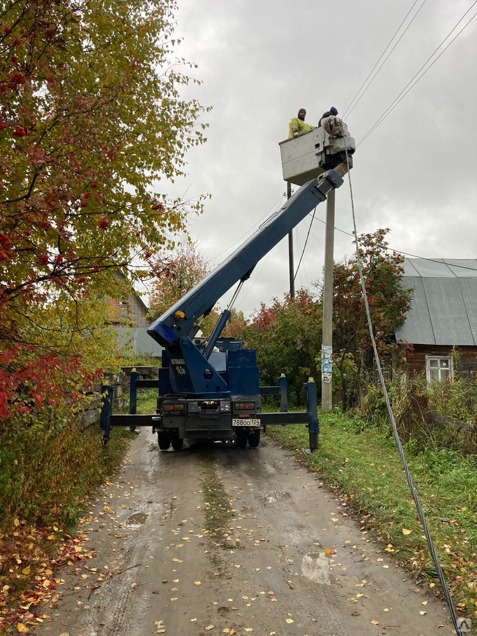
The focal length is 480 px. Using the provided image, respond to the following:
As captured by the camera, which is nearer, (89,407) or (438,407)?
(438,407)

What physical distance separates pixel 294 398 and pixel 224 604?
11514 millimetres

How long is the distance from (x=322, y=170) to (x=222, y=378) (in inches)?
200

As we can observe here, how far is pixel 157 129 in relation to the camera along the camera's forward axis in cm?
661

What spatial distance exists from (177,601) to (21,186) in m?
4.01

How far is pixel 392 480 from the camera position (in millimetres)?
6902

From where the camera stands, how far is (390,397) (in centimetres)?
987

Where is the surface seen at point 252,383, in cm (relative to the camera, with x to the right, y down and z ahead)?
(28, 129, 933)

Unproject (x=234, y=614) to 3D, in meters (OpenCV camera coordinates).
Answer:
(-0.03, 2.45, 3.93)

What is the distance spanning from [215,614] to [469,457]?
4.82m

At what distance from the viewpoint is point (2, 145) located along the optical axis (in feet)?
15.9

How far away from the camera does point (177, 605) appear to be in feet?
13.4

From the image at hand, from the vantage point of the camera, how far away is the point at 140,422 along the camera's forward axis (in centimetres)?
916

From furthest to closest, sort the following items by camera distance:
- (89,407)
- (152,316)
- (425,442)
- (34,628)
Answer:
(152,316), (89,407), (425,442), (34,628)

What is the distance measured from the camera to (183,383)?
357 inches

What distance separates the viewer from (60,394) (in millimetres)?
5445

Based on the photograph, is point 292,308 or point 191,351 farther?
point 292,308

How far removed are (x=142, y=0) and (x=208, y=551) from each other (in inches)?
270

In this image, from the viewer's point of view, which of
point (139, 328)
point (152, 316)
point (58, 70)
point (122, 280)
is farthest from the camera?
point (139, 328)

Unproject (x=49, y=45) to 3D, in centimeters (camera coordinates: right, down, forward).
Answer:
(-172, -248, 433)

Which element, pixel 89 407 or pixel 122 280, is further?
pixel 89 407

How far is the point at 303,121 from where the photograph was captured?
36.6 feet

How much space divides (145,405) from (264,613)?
1334cm
